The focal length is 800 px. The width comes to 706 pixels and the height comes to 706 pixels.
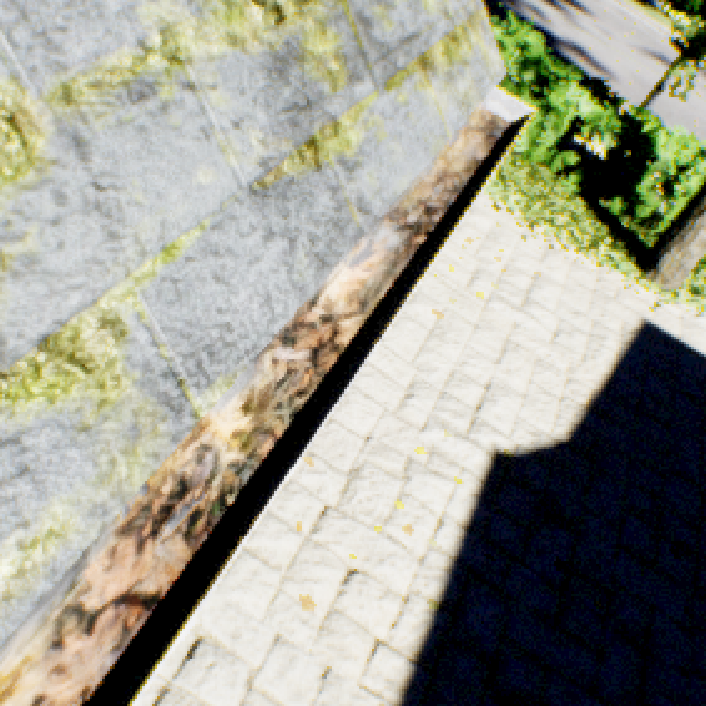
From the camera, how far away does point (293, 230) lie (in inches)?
73.8

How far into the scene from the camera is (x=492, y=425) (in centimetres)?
761

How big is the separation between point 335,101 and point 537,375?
668 centimetres

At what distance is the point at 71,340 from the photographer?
124 cm

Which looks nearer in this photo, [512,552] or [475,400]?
[512,552]

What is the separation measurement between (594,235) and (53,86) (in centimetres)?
1091

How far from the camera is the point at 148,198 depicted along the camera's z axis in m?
1.47

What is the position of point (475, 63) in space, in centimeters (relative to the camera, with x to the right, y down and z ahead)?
(47, -114, 327)

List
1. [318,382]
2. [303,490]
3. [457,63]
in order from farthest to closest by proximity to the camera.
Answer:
1. [303,490]
2. [457,63]
3. [318,382]

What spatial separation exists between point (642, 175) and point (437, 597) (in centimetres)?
817

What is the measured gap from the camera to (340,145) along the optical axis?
216cm

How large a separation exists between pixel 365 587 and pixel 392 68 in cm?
404

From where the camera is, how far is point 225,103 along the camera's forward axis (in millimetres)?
1741

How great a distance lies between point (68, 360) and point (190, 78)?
28.5 inches

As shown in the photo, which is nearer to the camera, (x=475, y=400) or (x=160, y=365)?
(x=160, y=365)

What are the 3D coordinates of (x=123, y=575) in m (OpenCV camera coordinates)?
(-0.42, 0.41, 1.41)

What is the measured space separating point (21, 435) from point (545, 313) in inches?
347

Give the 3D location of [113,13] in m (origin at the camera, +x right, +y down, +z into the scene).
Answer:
(-0.45, -0.64, 1.49)

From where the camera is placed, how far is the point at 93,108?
139cm

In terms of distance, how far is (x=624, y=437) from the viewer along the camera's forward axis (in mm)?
8372

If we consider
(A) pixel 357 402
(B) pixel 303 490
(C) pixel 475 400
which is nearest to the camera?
(B) pixel 303 490

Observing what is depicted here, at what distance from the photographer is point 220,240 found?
163 centimetres

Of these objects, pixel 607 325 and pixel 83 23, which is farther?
pixel 607 325
